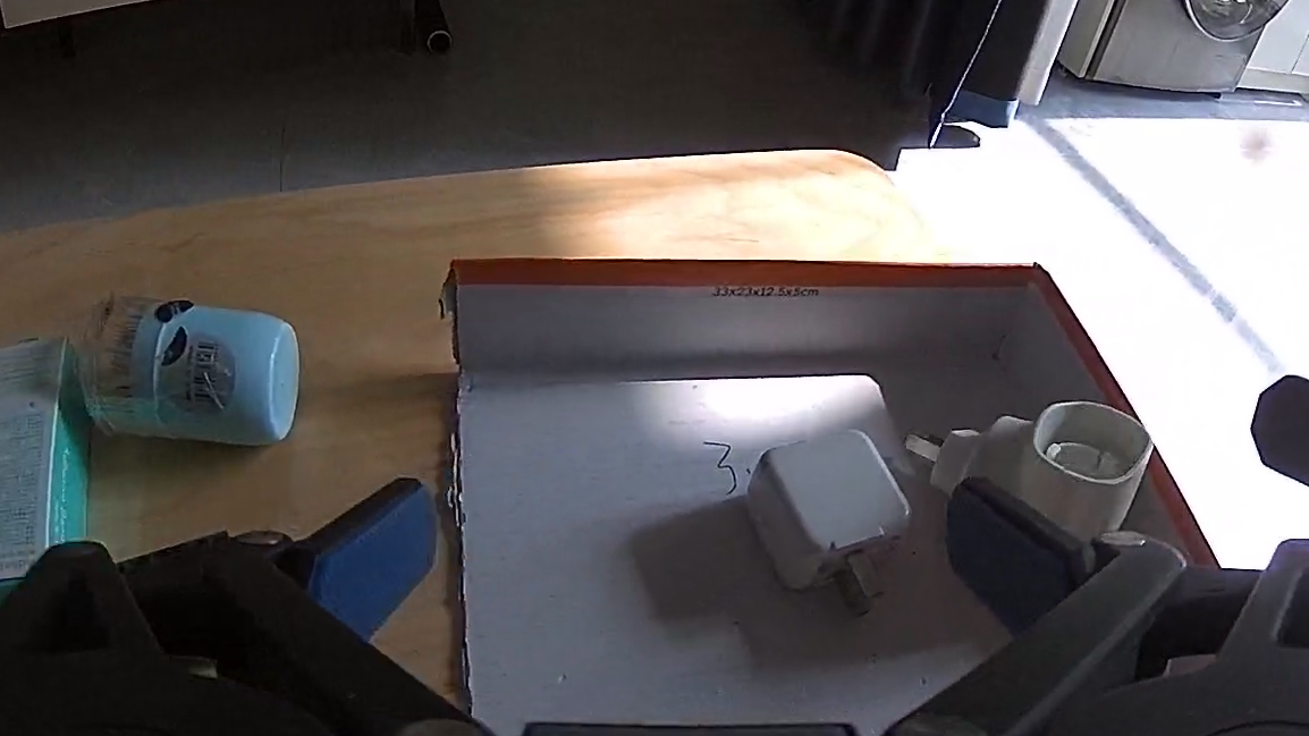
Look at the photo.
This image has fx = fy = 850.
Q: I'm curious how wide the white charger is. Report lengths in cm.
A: ~4.5 centimeters.
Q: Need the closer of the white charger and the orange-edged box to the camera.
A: The white charger.
